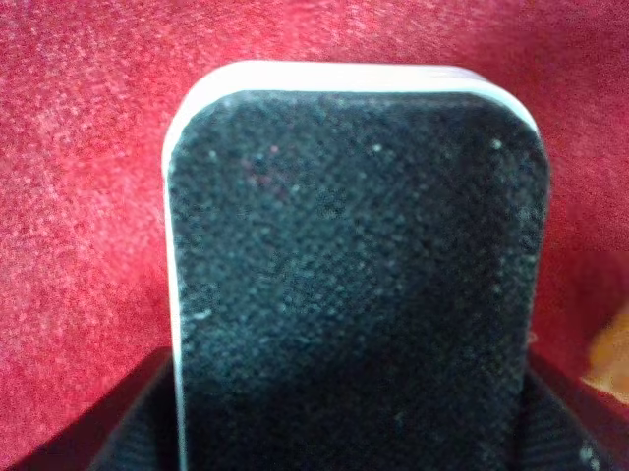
the eraser at pixel <353, 264>–the point at <28, 238> distance:
11.3 centimetres
the point at <97, 385> / the point at <576, 424> distance:
14.0 centimetres
the point at <32, 252> camera range:
16.3 centimetres
larger camera distance the eraser at pixel <353, 264> or the point at <103, 175>:
the point at <103, 175>
